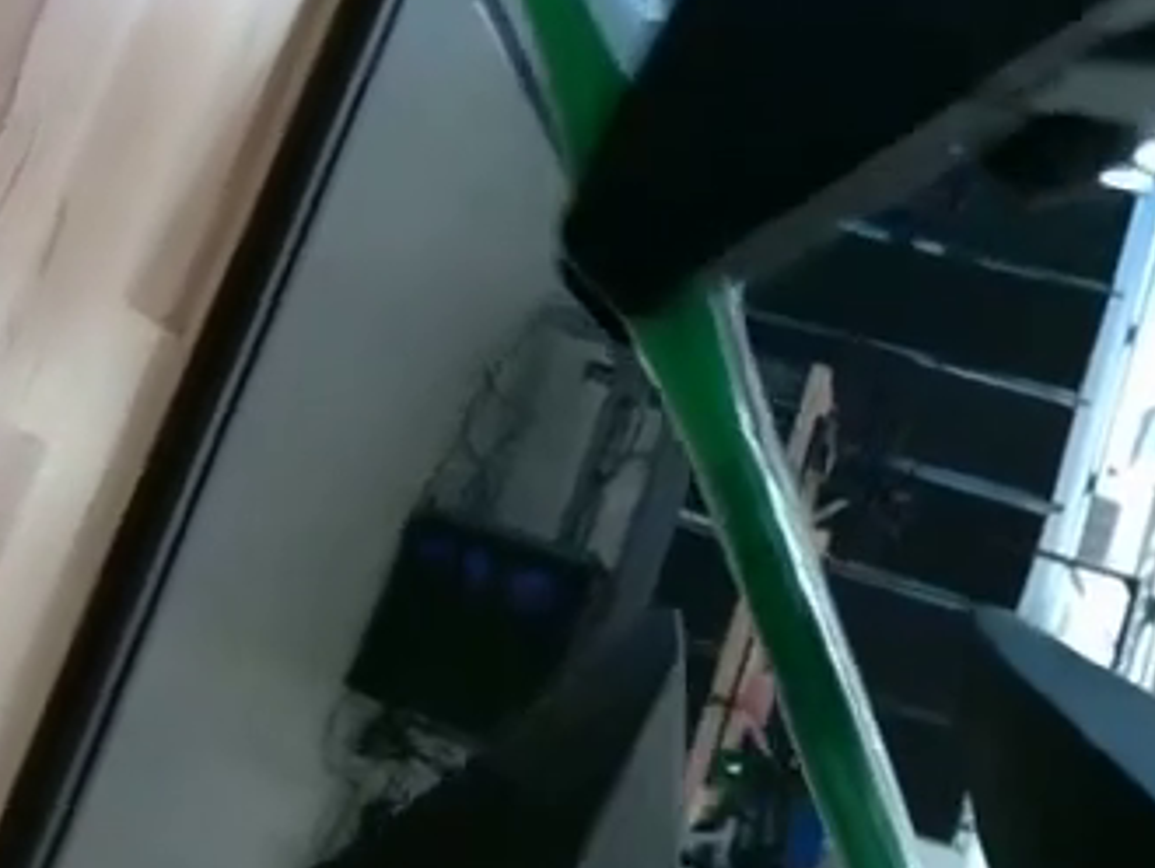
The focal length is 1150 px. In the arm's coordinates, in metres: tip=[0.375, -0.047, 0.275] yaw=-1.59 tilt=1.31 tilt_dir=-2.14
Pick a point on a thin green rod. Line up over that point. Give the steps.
Thin green rod: pixel (694, 355)
Going straight down, the gripper lands at: (836, 667)
Gap right in the image: about 0.014 m (as if seen from straight overhead; perspective puts the point's pixel left of the landing spot)
Gap up in the image: about 0.023 m
Image right, in the arm's axes = (cos(yaw), sin(yaw)) = (cos(-1.59), sin(-1.59)) = (-0.019, -1.000)
Image up, in the arm's axes = (-sin(yaw), cos(yaw)) = (1.000, -0.019)
Move = gap right * image right + gap up * image up = 0.014 * (-0.019, -1.000) + 0.023 * (1.000, -0.019) = (0.023, -0.014) m
New position = tip + move = (0.375, -0.047) + (0.023, -0.014) = (0.398, -0.061) m
Length of the move = sqrt(0.023^2 + (-0.014)^2) = 0.027 m
Lined up before moving (within 0.02 m)? 0.027 >= 0.02, so no
